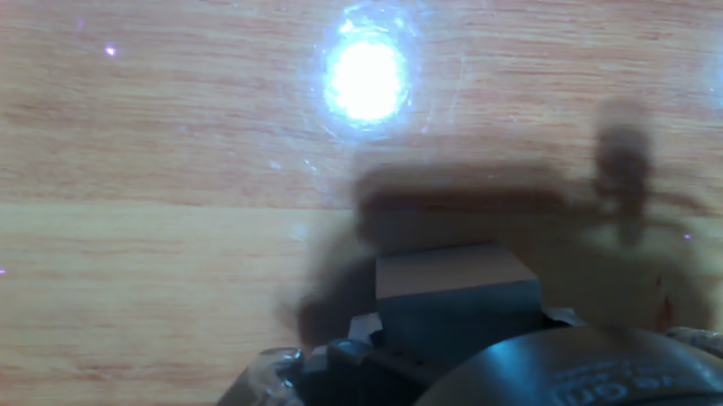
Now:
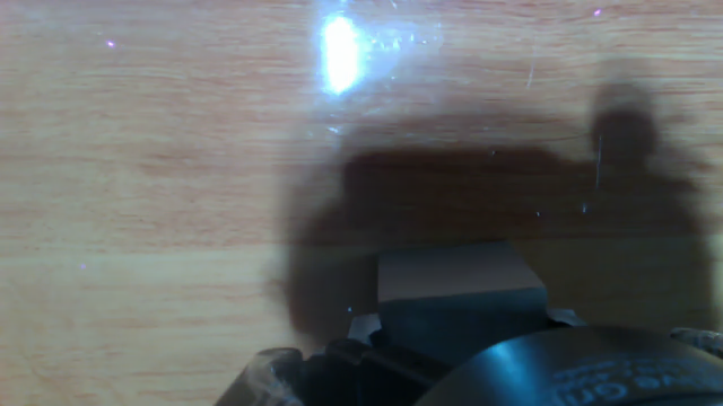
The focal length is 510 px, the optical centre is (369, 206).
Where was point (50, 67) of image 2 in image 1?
out of view
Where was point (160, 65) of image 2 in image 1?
[31, 19]
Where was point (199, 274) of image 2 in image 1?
[58, 227]
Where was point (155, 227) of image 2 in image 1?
[18, 177]
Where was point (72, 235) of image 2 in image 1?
out of view
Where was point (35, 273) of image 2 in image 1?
out of view
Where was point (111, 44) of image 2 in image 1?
out of view
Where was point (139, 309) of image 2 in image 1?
out of view
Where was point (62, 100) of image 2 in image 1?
out of view
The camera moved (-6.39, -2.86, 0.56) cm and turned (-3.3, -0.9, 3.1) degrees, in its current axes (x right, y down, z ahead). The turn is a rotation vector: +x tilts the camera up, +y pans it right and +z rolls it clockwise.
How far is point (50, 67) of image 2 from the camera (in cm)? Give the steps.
In image 1: out of view, so can't triangulate
Estimated depth ≈ 22.4 cm
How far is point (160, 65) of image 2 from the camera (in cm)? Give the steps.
In image 1: (31, 19)
Lens distortion: small
Without the rotation = (31, 19) rotated by (3.3, 0.9, -3.1) degrees = (25, 6)
Disparity in x = 25 - 160 = -135 px
Pixels from centre = 25 - 369 = -344 px
Depth = (focal length * move right - pixels from centre * move ahead) / disparity = (510 * (-6.39) - (-344) * 0.56) / (-135) = (-3258.9 - (-192.64)) / (-135) = -3066.26 / (-135) = 22.7 cm
